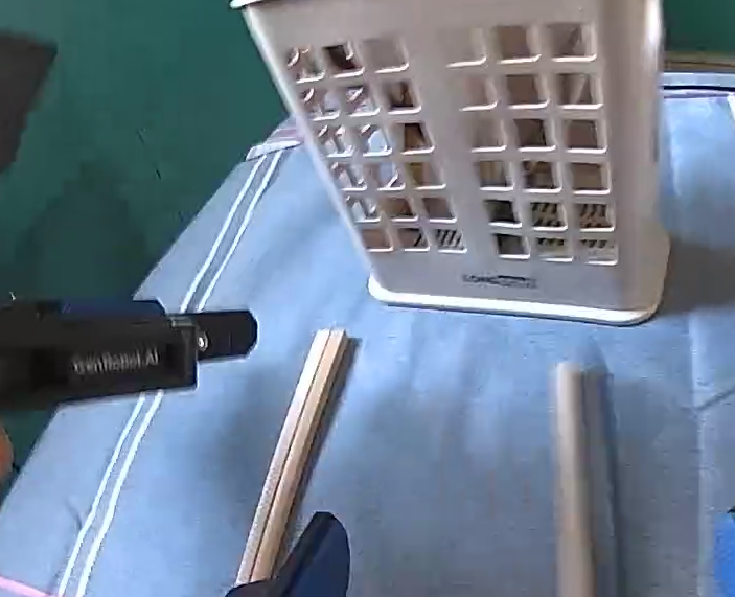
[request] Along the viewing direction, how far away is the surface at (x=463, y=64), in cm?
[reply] Somewhere near 19.9 centimeters.
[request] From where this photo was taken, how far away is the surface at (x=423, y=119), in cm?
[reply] That's 22.4 centimeters.
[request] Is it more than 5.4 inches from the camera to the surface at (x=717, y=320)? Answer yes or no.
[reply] yes
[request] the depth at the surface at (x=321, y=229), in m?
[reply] Its depth is about 0.372 meters.
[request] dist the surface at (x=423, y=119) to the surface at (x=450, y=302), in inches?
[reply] Estimated: 3.8 inches.
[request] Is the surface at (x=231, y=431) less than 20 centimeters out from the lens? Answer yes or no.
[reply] no
